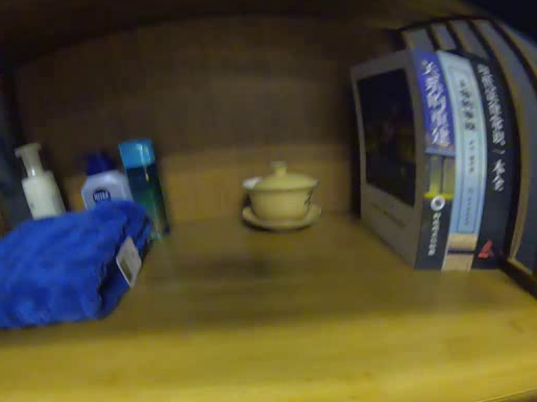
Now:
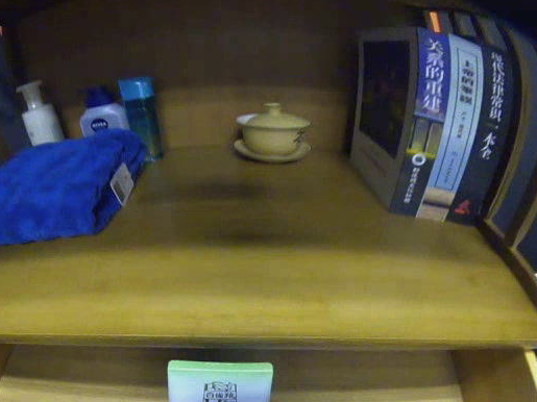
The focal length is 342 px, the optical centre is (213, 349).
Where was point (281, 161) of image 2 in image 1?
[292, 228]
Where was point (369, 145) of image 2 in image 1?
[381, 197]
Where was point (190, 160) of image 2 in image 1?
[198, 235]
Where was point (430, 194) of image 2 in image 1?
[453, 241]
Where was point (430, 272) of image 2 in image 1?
[472, 326]
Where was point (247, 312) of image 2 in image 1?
[286, 400]
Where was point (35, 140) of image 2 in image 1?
[36, 212]
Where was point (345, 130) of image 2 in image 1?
[352, 187]
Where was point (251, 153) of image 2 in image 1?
[261, 221]
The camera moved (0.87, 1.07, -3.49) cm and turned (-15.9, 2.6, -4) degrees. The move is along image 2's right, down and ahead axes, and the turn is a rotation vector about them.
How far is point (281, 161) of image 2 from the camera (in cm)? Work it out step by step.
Same point in image 1: (292, 228)
Lens distortion: too large to triangulate
Depth by eye ≈ 35.5 cm
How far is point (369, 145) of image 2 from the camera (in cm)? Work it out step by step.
Same point in image 1: (381, 197)
Lens distortion: too large to triangulate
Depth by eye ≈ 29.8 cm
